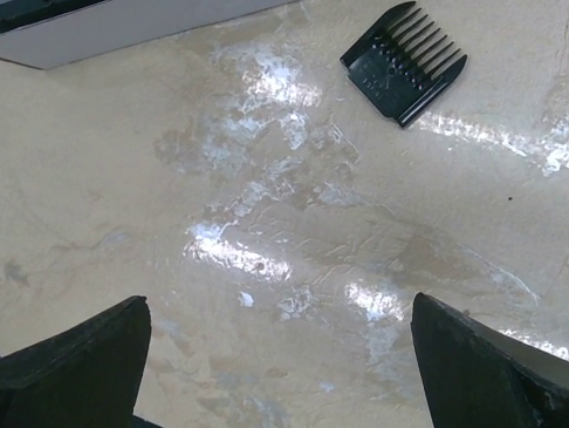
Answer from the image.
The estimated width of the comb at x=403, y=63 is 4.8 cm.
